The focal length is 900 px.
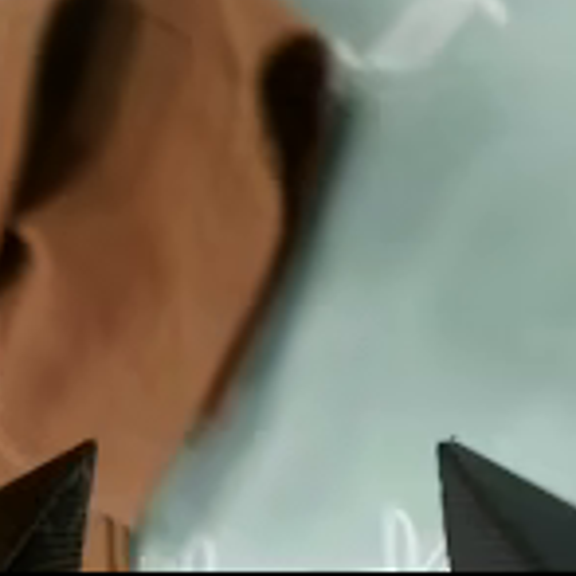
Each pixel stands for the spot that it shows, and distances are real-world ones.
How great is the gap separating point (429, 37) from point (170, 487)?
0.492 feet

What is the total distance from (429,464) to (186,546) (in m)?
0.09

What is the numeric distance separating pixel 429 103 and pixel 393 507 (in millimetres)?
98

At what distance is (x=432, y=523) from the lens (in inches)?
8.45

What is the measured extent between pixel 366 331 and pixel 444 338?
0.74 inches

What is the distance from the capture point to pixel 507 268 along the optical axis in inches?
7.19

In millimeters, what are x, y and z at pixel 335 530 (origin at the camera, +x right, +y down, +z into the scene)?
(12, 63, 233)

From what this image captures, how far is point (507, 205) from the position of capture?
0.585ft

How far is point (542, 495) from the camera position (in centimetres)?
16.4

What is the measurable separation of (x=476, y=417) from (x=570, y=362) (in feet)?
0.09

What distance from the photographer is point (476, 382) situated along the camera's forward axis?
19.5cm

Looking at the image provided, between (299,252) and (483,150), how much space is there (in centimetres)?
5.1

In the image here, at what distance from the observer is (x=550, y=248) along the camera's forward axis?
0.579 feet

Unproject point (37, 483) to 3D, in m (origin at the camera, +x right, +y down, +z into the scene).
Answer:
(-0.046, 0.036, 0.165)

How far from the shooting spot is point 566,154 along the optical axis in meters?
0.17

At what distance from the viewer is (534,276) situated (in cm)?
18.0

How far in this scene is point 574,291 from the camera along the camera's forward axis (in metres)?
0.18

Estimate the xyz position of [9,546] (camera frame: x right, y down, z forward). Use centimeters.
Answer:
(-4.4, 4.1, 14.2)
